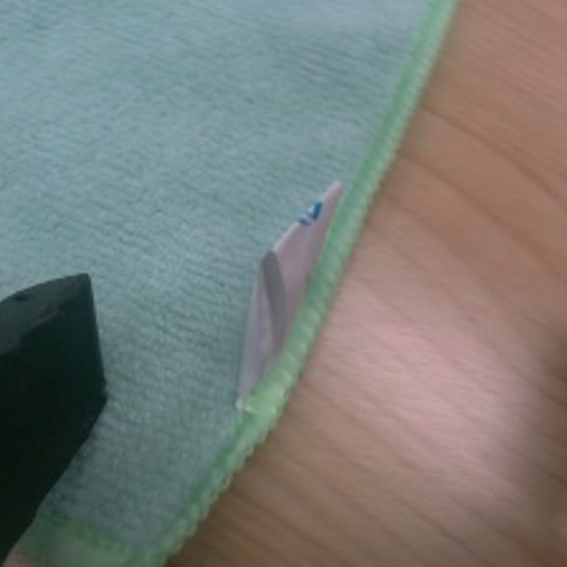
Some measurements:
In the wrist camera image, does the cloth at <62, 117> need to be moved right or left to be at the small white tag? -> right
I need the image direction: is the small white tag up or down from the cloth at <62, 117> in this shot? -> down
